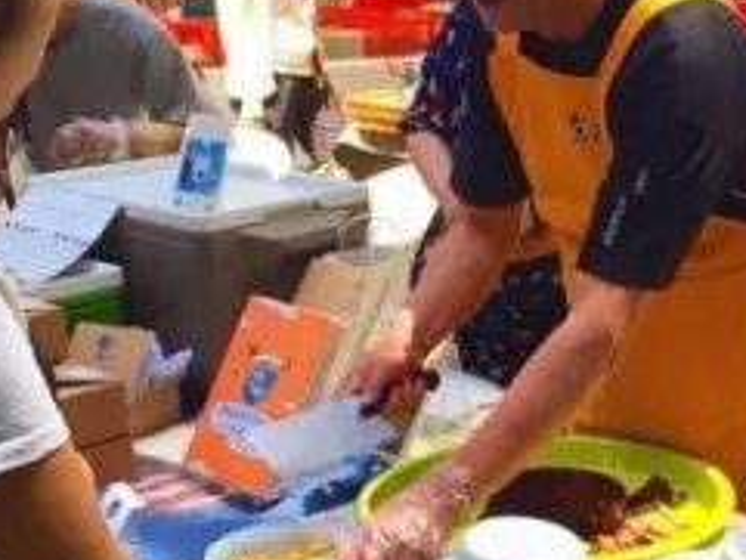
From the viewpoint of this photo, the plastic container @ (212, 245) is 3.28 metres away.
